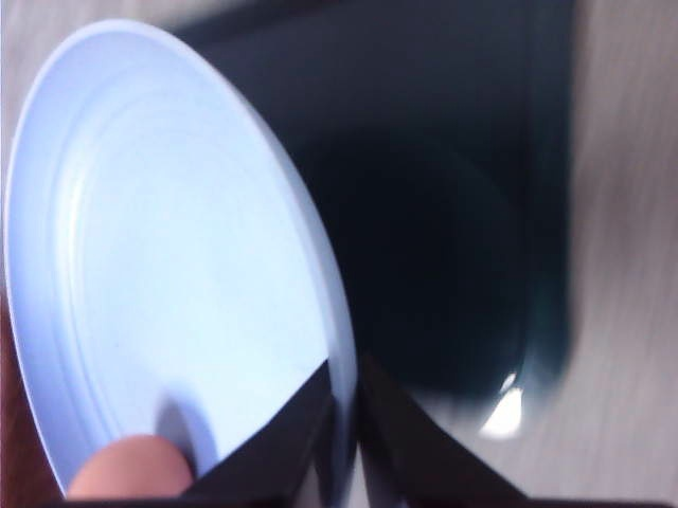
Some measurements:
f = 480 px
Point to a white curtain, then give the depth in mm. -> Can't see any white curtain.
What is the depth value of the light-blue plate at (159, 265)? Report lengths in mm. Roughly is fine. -> Around 179 mm.
Calculate the distance from the spot at (450, 232) to the spot at (652, 414). Report lengths in mm. Roughly is fine. -> Around 80 mm.
